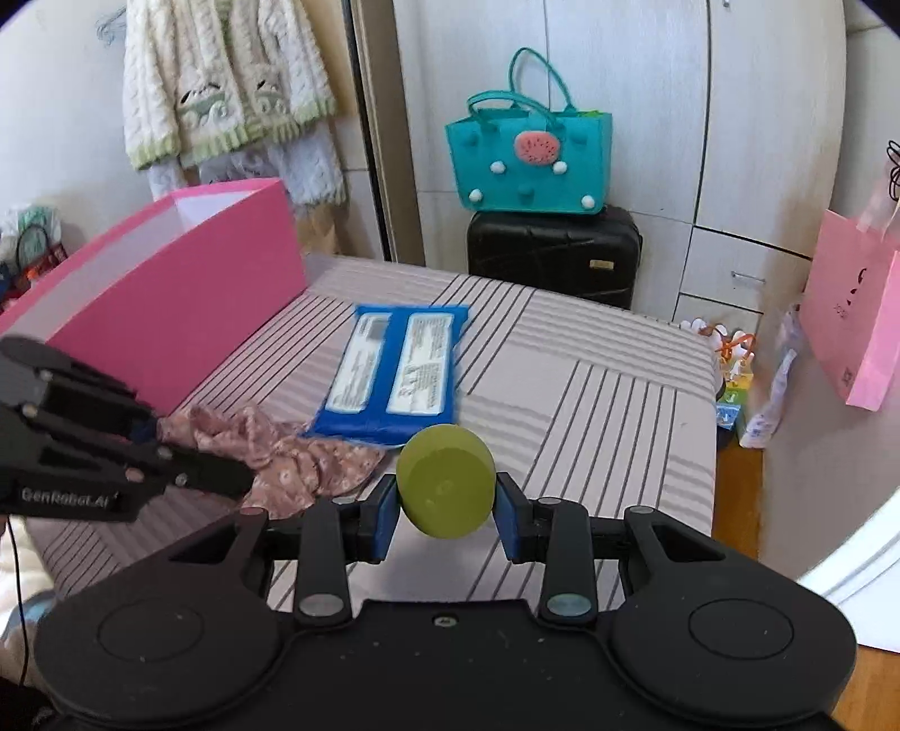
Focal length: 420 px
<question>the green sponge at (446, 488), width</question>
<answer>Probably around 1.3 inches.</answer>
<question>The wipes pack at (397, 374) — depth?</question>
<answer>Somewhere near 10.0 inches.</answer>
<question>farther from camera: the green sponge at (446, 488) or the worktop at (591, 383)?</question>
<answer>The worktop, I'd say.</answer>
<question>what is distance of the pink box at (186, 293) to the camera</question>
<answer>Depth: 10.1 inches.</answer>
